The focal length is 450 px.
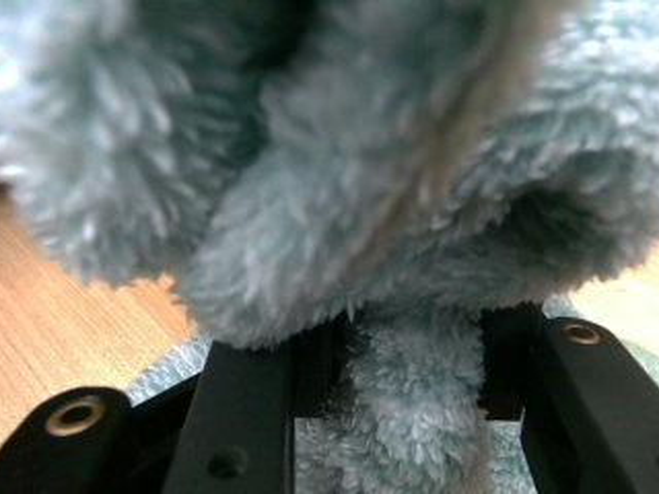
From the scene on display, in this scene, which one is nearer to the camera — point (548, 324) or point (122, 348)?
point (548, 324)

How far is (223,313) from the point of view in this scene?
6.7cm

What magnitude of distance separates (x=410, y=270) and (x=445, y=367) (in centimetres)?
1.8

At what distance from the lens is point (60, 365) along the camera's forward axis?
128 millimetres

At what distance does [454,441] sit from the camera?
0.072 m

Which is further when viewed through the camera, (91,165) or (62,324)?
(62,324)

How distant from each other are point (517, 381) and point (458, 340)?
0.014 meters

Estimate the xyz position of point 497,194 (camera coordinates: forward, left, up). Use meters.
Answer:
(0.060, -0.023, 0.007)

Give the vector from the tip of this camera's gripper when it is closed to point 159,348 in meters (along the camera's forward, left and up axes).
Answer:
(0.010, 0.060, -0.021)

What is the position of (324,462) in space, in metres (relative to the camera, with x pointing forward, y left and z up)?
(0.077, 0.001, -0.037)

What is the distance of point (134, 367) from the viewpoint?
0.119 meters

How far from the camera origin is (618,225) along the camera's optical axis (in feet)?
0.193

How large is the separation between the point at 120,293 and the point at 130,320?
1.1 centimetres

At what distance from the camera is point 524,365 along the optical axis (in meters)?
0.075

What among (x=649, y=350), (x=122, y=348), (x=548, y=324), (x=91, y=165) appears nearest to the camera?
(x=91, y=165)

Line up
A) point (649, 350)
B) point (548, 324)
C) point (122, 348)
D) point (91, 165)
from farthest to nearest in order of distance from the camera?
1. point (122, 348)
2. point (649, 350)
3. point (548, 324)
4. point (91, 165)

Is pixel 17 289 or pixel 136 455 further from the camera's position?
pixel 17 289

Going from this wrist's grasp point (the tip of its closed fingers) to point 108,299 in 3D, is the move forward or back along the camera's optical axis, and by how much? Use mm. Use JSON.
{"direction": "forward", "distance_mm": 25}

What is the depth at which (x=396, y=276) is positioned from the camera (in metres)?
0.071

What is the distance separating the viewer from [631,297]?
0.110 m

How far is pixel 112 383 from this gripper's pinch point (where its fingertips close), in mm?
75

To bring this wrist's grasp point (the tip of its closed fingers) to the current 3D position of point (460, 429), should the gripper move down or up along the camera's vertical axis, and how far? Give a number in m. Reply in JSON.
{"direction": "down", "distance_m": 0.023}

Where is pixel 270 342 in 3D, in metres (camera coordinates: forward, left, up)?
(0.071, 0.009, -0.015)

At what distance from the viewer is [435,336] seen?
0.075 metres

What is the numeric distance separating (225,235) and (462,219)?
0.033 meters

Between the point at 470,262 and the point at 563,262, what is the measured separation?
0.013 m

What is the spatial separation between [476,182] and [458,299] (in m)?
0.022
